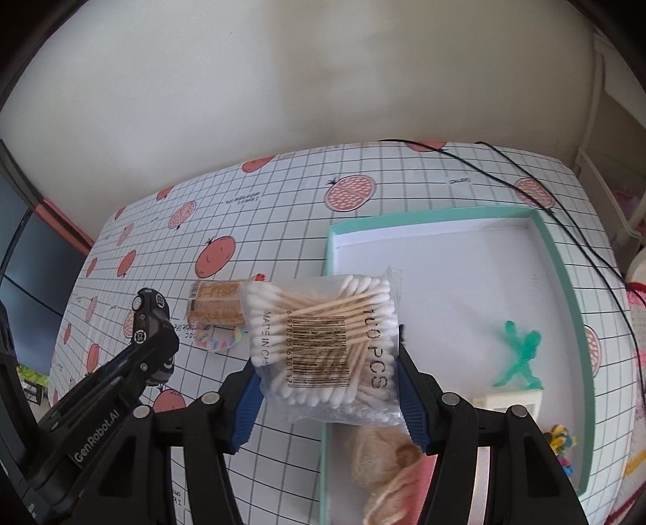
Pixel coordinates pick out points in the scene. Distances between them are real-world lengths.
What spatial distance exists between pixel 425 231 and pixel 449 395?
0.196 meters

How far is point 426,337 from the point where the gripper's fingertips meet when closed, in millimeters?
104

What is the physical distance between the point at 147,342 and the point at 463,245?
0.279 metres

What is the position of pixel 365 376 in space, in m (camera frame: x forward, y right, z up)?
(0.104, 0.017, -0.040)

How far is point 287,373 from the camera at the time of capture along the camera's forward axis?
0.327ft

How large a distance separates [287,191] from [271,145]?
21.0 centimetres

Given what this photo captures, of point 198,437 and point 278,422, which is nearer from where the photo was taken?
point 198,437

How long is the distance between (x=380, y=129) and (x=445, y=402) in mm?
460

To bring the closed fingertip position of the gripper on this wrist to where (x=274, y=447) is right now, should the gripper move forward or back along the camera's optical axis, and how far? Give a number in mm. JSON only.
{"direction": "forward", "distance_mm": 55}

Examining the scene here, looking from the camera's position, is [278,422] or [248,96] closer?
[278,422]

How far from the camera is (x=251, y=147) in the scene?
468 millimetres

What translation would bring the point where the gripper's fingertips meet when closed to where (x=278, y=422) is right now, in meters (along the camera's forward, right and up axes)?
(0.065, -0.045, -0.085)

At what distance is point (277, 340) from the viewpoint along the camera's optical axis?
4.11 inches

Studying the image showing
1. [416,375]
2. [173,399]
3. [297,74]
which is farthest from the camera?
[297,74]

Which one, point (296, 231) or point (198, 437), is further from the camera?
point (296, 231)

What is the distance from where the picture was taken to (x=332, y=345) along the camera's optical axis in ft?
0.348

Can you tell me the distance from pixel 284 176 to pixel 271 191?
0.036 metres

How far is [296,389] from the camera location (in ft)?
0.320

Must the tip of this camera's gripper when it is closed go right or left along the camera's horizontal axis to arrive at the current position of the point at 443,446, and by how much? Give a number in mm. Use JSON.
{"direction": "right", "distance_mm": 33}

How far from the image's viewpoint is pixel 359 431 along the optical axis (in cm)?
15.1

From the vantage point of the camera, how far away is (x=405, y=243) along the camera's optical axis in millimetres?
240

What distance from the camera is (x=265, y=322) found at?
0.354ft

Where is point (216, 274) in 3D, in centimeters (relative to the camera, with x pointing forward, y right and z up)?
(29.9, -14.3, 1.4)

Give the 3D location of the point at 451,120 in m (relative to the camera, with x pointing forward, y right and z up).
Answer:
(0.331, 0.219, 0.292)

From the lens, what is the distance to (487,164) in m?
0.269

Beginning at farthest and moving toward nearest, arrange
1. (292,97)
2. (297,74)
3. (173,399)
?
(292,97) > (297,74) > (173,399)

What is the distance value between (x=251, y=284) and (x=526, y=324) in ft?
0.737
